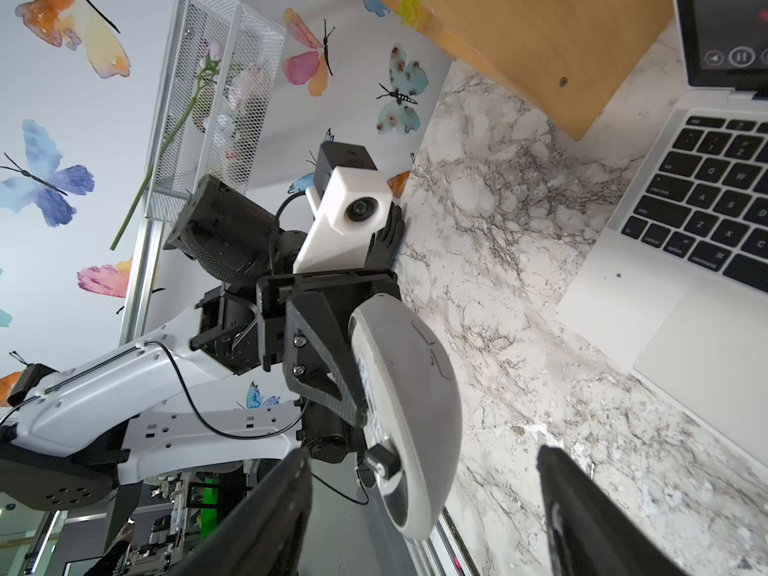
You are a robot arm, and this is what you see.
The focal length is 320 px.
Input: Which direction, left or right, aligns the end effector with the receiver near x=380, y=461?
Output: left
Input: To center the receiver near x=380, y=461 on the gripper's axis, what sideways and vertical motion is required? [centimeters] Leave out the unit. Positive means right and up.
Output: -1.9, -2.4
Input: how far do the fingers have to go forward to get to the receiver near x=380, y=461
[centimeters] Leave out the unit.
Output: 2.1
